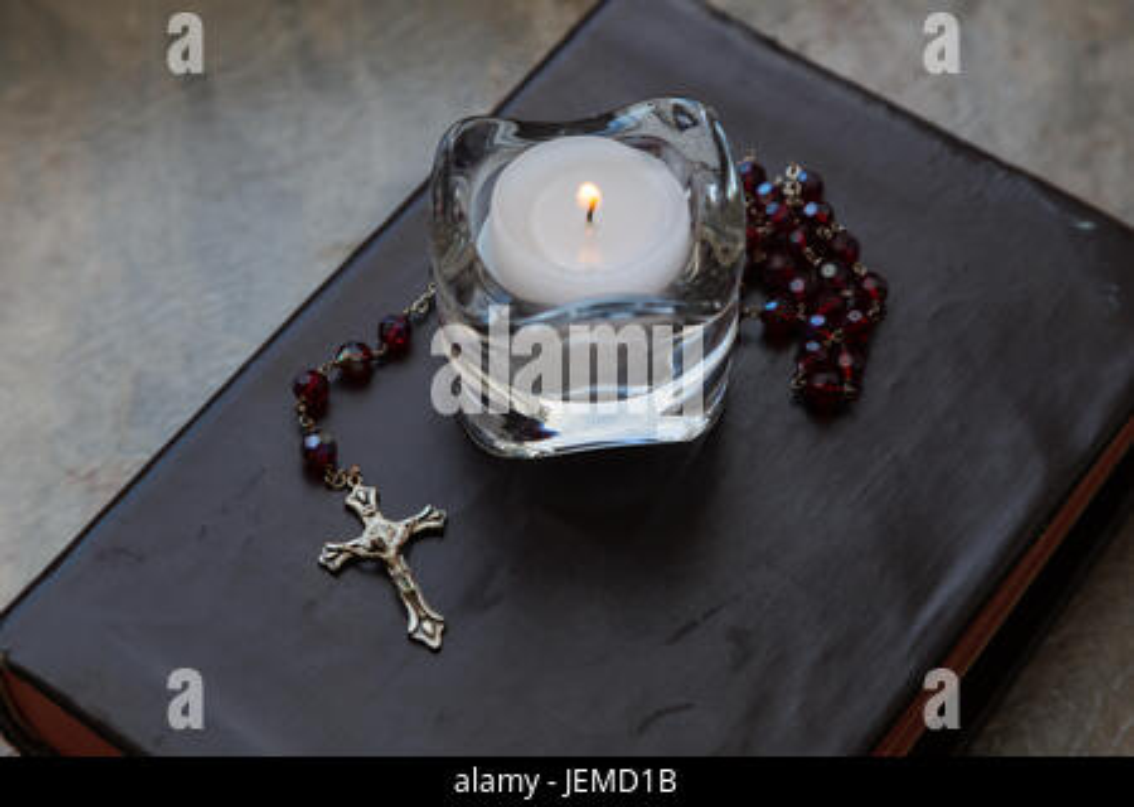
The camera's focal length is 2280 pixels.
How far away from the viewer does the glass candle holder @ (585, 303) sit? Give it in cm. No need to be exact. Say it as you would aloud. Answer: forty-one centimetres
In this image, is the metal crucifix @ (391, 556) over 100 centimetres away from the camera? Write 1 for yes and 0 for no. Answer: 0
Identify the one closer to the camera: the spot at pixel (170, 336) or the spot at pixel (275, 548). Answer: the spot at pixel (275, 548)
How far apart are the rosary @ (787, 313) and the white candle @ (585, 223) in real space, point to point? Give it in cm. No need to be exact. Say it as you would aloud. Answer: seven centimetres
